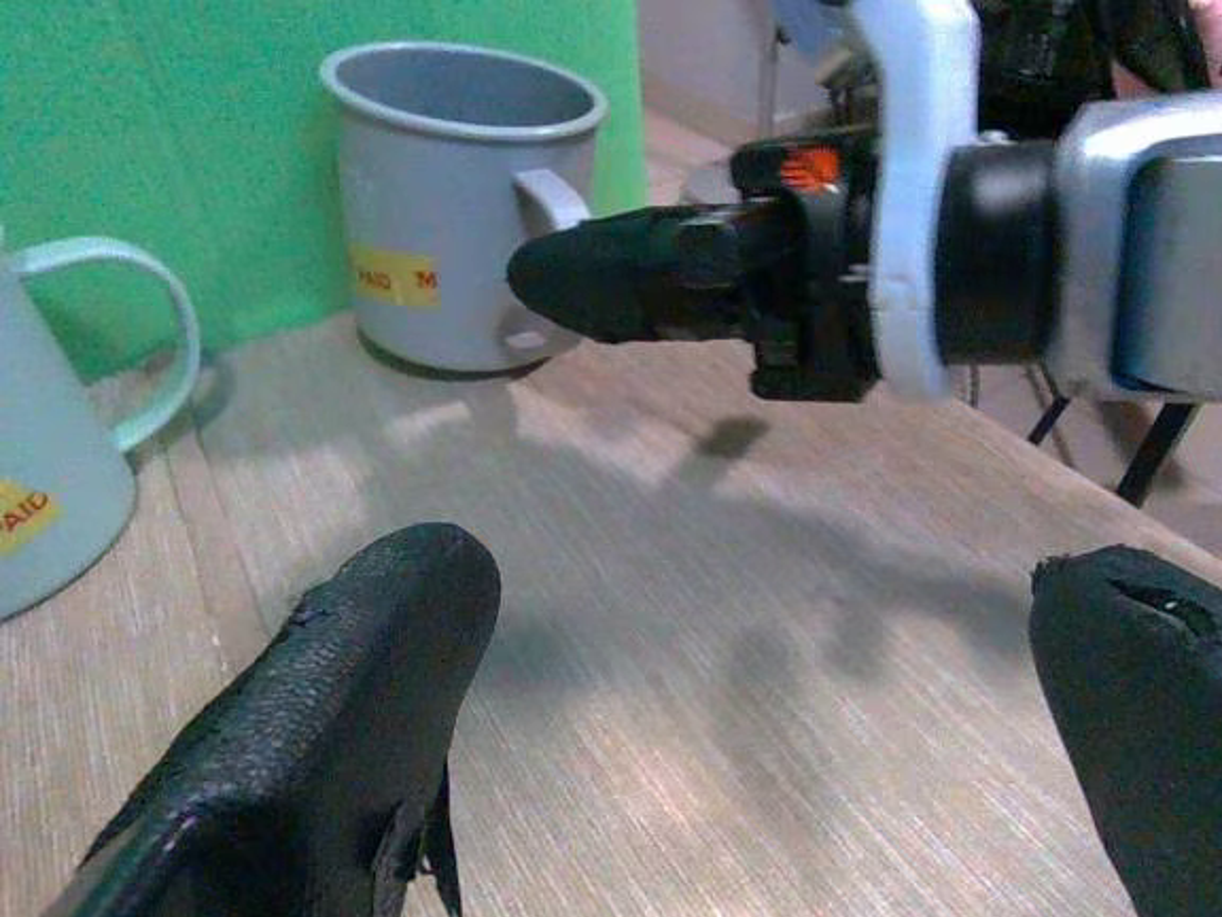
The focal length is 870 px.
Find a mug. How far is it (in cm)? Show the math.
Pixel: (68, 489)
Edges: (100, 238), (100, 555)
Span in the image = 555 - 238 = 317 px
Actual span ≈ 8.3 cm
Distance = focal length * actual span / span in the image = 870 * 8.3 / 317 = 22.8 cm
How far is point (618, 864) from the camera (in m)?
0.176
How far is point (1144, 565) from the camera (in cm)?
8.8
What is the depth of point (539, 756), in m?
0.194
